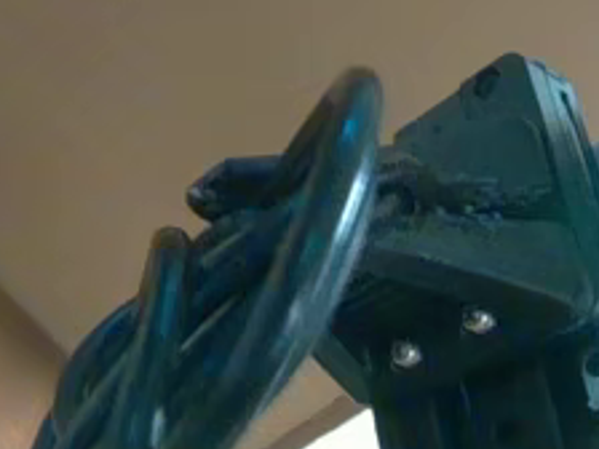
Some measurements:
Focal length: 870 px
<question>What depth does the camera see the point at [517, 36] at?</question>
<answer>81.0cm.</answer>
<question>From the camera, how far is the point at [413, 223]?</question>
<answer>17.8cm.</answer>
<question>Between the point at [354, 52] and the point at [480, 303], which is nearer the lens?</question>
<answer>The point at [480, 303].</answer>
<question>How much is the distance from the point at [121, 108] to the point at [354, 52]?</question>
<answer>22.5cm.</answer>
<question>From where this photo was taken, how far away is the point at [121, 108]?</question>
<answer>84.1cm.</answer>
<question>What's the z-distance of the point at [303, 447] from the camera?</question>
<answer>93.4cm.</answer>
